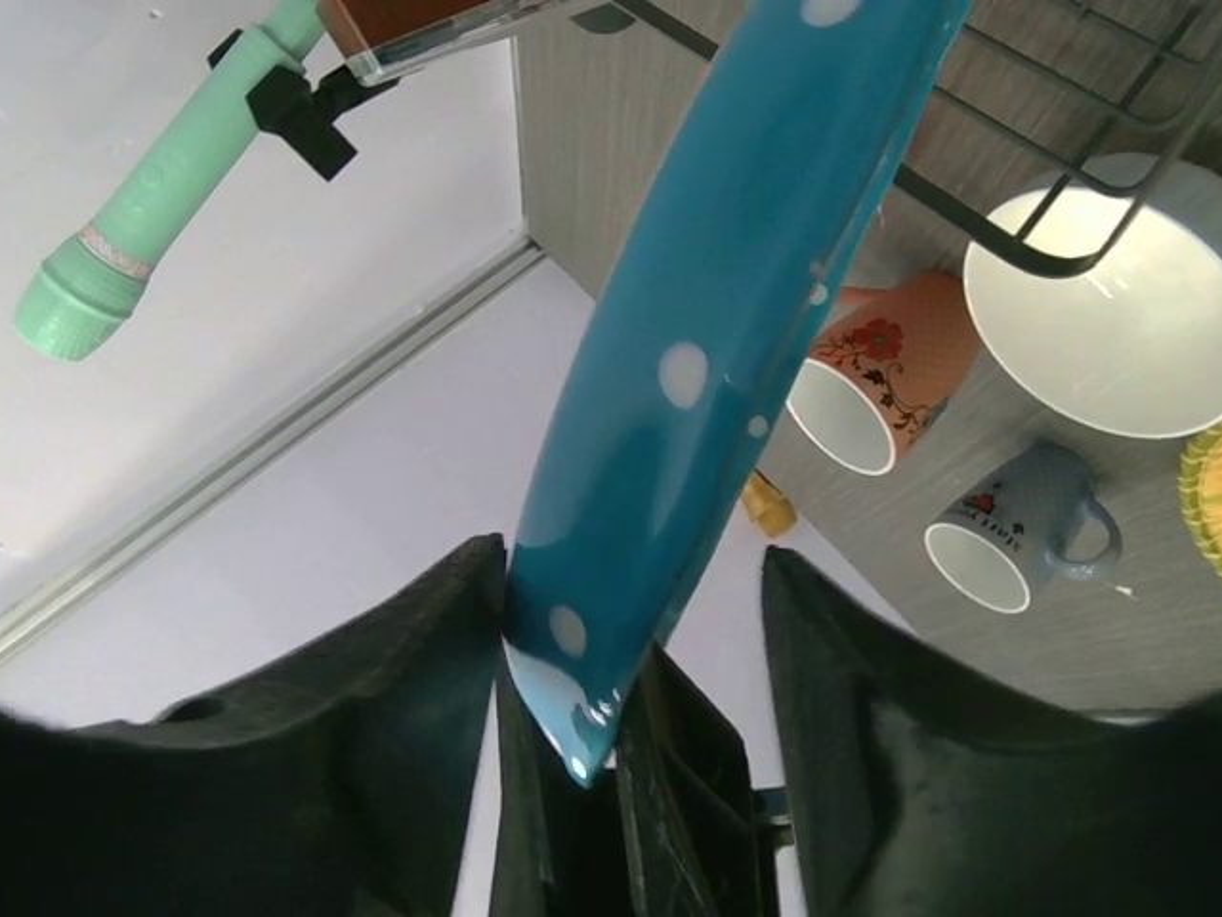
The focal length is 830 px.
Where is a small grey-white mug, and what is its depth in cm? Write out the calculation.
Location: (997, 539)
Endpoints: (952, 582), (1095, 496)
Apparent size = sqrt((1095 - 952)^2 + (582 - 496)^2) = 167 px
True size: about 9.3 cm
Distance from the camera = focal length * true size / apparent size = 830 * 9.3 / 167 = 46.2 cm
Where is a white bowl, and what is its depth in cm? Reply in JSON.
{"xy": [1138, 342], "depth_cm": 33.3}
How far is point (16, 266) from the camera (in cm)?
52.9
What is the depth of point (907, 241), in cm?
46.9
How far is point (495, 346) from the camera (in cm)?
96.9
